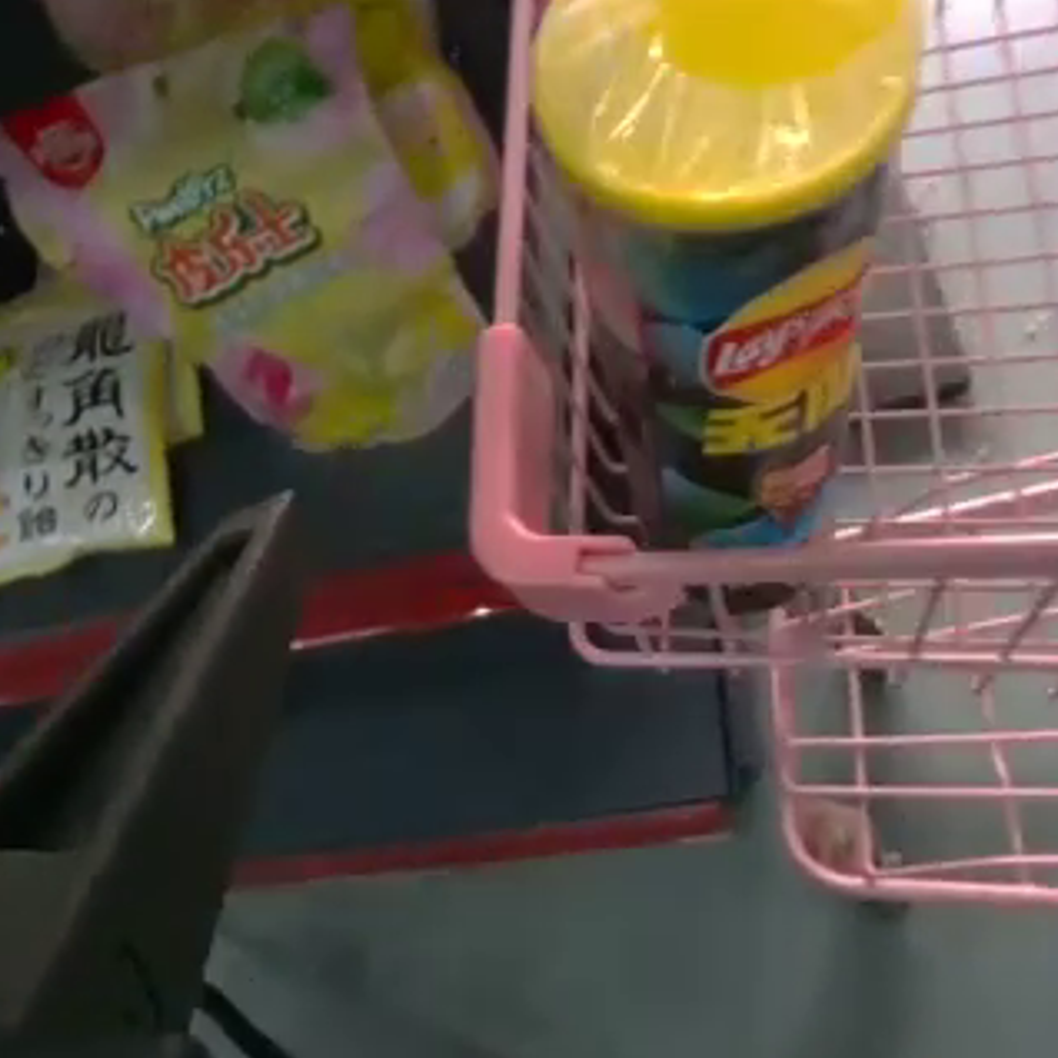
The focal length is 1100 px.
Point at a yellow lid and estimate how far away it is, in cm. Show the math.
Pixel: (723, 74)
Edges: (533, 99), (913, 99)
Size in pixels = 913 - 533 = 380 px
True size ~ 6.6 cm
Distance = focal length * true size / size in pixels = 1100 * 6.6 / 380 = 19.1 cm
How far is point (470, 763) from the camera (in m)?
0.911
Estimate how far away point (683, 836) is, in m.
0.883
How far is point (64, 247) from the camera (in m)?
0.476
